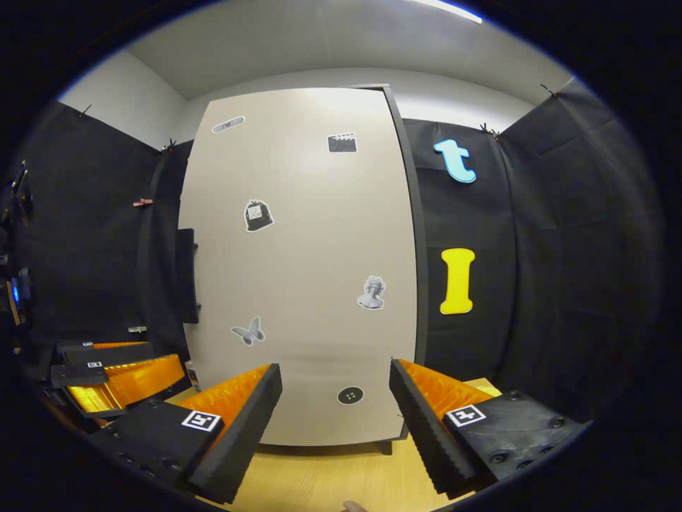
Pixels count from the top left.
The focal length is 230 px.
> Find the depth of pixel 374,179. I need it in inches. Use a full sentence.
Pixel 374,179 sits 12.5 in from the camera.
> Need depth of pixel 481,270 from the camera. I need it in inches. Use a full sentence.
The range from the camera to pixel 481,270 is 33.9 in.
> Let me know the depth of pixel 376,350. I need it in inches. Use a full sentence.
Pixel 376,350 is at a depth of 11.9 in.
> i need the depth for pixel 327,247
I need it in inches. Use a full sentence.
Pixel 327,247 is at a depth of 12.5 in.
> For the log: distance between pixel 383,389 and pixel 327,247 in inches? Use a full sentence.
In the real scene, pixel 383,389 and pixel 327,247 are separated by 10.5 in, point to point.
